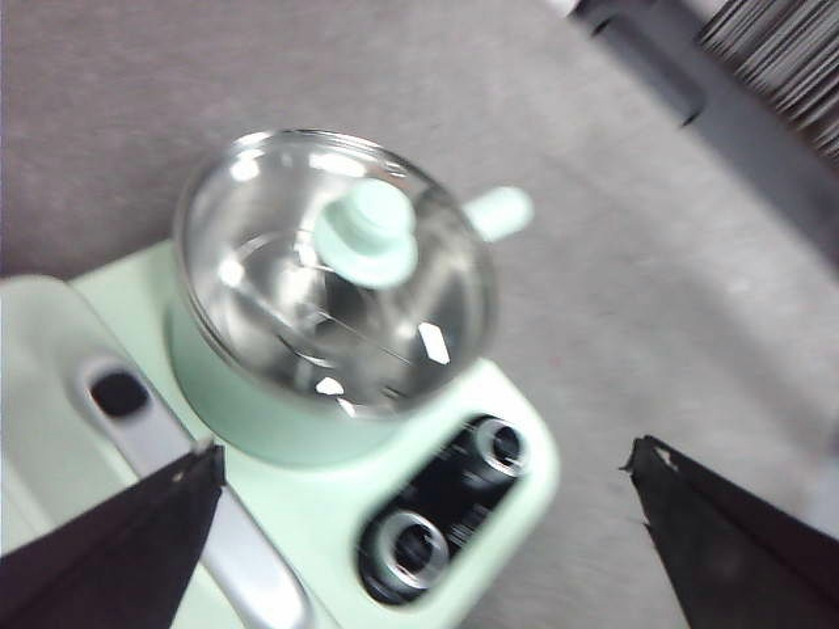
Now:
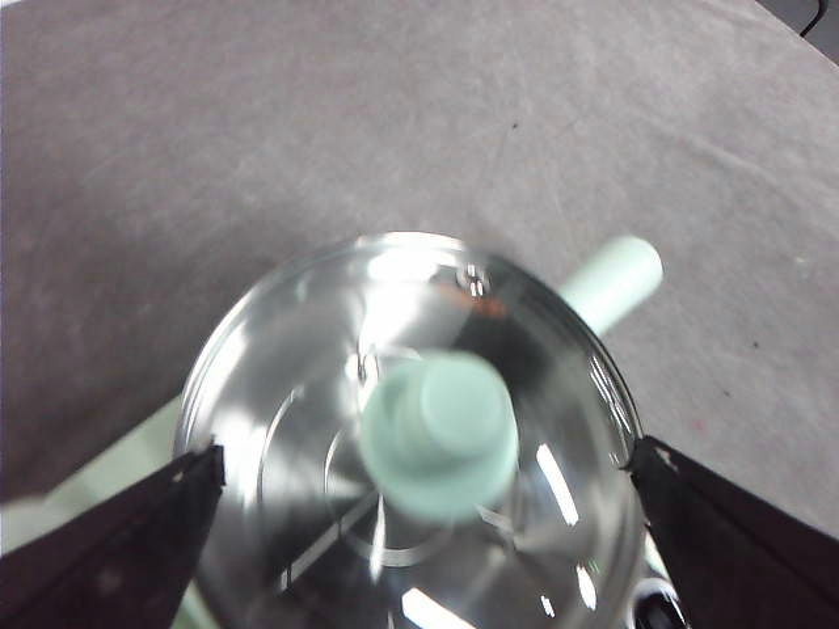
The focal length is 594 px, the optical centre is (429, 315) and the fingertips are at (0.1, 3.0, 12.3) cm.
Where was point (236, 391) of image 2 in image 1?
[222, 212]
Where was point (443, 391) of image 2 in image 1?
[373, 199]
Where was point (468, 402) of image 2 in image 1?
[389, 209]
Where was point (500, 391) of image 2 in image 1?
[408, 210]
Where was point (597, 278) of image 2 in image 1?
[481, 207]
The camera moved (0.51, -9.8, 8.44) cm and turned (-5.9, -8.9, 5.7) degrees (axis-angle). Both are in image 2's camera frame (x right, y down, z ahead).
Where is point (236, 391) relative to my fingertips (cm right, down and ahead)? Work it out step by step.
In image 1: (222, 212)
Lens distortion: small
Corrected for the turn = (222, 212) rotated by (5.9, 8.9, -5.7) degrees = (306, 170)
Shift in y = 170 - 391 = -221 px
Pixels from centre = 170 - 315 = -145 px
Depth = (focal length · move down - pixels from centre · move ahead) / shift = (594 · (-9.8) - (-145) · 8.44) / (-221) = (-5821.2 - (-1223.8)) / (-221) = -4597.4 / (-221) = 20.8 cm
Right of the camera = (x - centre x) · depth / focal length = (236 - 429) · 20.8 / 594 = -6.8 cm
Down from the camera = (y - centre y) · depth / focal length = (391 - 315) · 20.8 / 594 = 2.7 cm
From the fingertips = (right, down, depth) - fingertips = (-6.8, 2.7, 20.8) - (0.1, 3.0, 12.3) = (-6.9, -0.3, 8.5) cm
Is that point where the fingertips would close? no
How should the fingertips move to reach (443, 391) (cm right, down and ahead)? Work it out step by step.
In image 1: (373, 199)
Lens distortion: small
Corrected for the turn = (373, 199) rotated by (5.9, 8.9, -5.7) degrees = (451, 136)
Shift in y = 136 - 391 = -255 px
Pixels from centre = 136 - 315 = -179 px
Depth = (focal length · move down - pixels from centre · move ahead) / shift = (594 · (-9.8) - (-179) · 8.44) / (-255) = (-5821.2 - (-1510.76)) / (-255) = -4310.44 / (-255) = 16.9 cm
Right of the camera = (x - centre x) · depth / focal length = (443 - 429) · 16.9 / 594 = 0.4 cm
Down from the camera = (y - centre y) · depth / focal length = (391 - 315) · 16.9 / 594 = 2.2 cm
From the fingertips = (right, down, depth) - fingertips = (0.4, 2.2, 16.9) - (0.1, 3.0, 12.3) = (0.3, -0.8, 4.6) cm
Is that point where the fingertips would close? no
